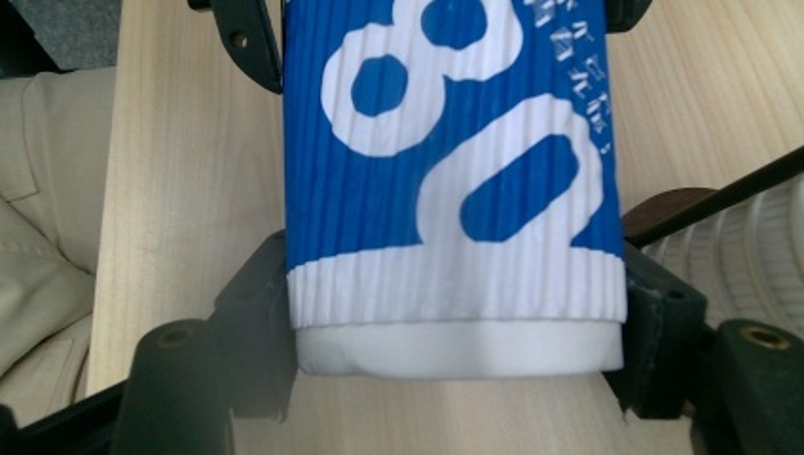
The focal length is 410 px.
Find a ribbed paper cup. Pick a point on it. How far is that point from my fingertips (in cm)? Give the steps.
Where the fingertips would meet: at (433, 258), depth ≈ 11.2 cm
Ribbed paper cup: at (456, 275), depth ≈ 6.3 cm
Ahead = object depth - fingertip depth = 6.3 - 11.2 = -4.9 cm
Right of the fingertips ≈ -0.1 cm
Down from the fingertips ≈ -0.1 cm
Total distance = sqrt(ahead^2 + right^2 + down^2) = sqrt((-4.9)^2 + (-0.1)^2 + (-0.1)^2) = 4.9 cm
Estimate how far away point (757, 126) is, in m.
0.22
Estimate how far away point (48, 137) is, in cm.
27.6
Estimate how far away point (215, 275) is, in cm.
19.1
